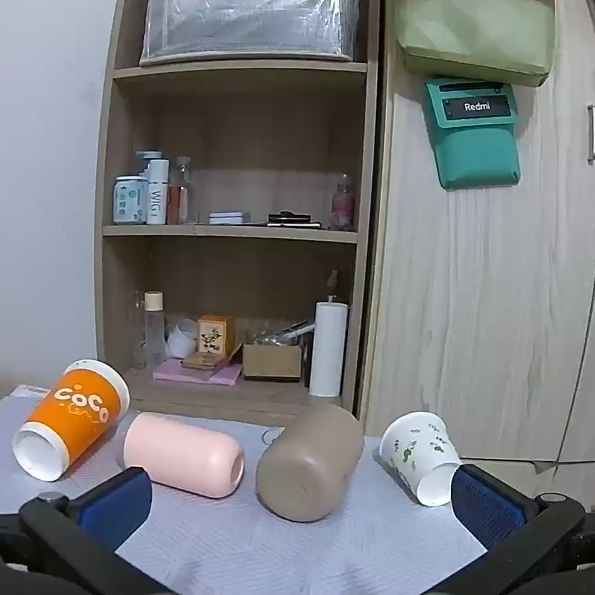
### Verify: width of the pink tumbler at (x=178, y=455) > 3cm? Yes or no?
yes

### closest to cam between the white patterned cloth at (x=384, y=545) and the orange paper cup at (x=87, y=399)?
white patterned cloth

### The pink tumbler at (x=178, y=455) — real length? [cm] Number only.
10.9

### Can you tell how far the white floral paper cup at (x=418, y=446) is from the camera? [cm] Number only.
41.8

